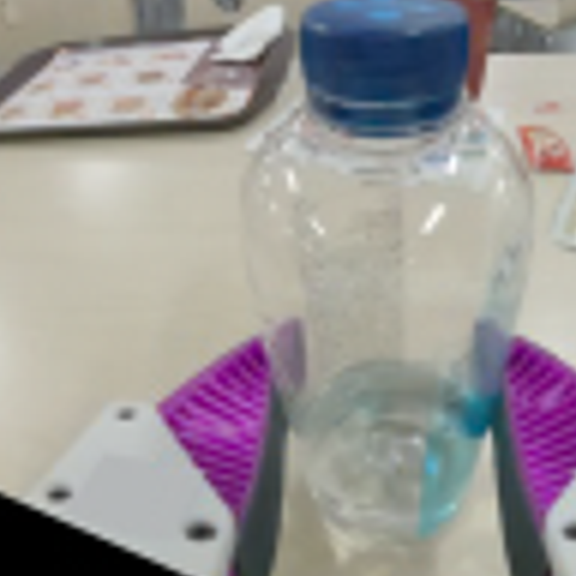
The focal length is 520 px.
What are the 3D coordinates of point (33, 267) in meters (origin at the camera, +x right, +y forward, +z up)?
(-0.193, 0.363, 0.002)

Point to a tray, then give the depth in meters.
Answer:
(129, 81), 0.585 meters

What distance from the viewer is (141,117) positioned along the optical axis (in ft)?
1.668

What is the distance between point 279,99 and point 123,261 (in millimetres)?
265

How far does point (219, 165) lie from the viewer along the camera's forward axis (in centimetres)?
44.3

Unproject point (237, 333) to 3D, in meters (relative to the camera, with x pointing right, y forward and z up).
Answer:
(-0.030, 0.307, -0.027)

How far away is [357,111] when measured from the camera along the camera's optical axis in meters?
0.076

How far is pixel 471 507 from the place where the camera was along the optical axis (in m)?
0.212

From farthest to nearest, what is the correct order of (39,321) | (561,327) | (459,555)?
(39,321) → (561,327) → (459,555)

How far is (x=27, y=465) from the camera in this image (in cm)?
24.4

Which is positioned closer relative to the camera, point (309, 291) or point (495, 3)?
point (309, 291)

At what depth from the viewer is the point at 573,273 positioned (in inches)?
11.97

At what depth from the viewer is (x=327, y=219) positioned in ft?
0.266

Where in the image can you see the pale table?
(81, 279)

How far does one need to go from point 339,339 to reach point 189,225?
1.015ft

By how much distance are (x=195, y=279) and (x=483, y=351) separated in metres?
0.268

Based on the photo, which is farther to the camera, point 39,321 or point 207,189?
point 207,189

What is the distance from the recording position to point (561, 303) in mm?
289

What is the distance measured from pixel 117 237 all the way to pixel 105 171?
102 millimetres
